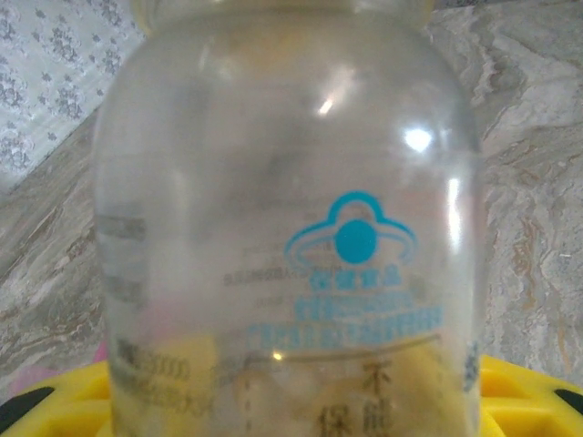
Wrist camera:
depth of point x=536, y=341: 0.217 metres
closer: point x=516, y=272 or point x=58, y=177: point x=516, y=272
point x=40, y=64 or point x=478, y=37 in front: point x=478, y=37
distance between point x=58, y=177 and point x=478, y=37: 0.586 metres
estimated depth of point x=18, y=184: 0.512 metres
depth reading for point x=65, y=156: 0.527 metres
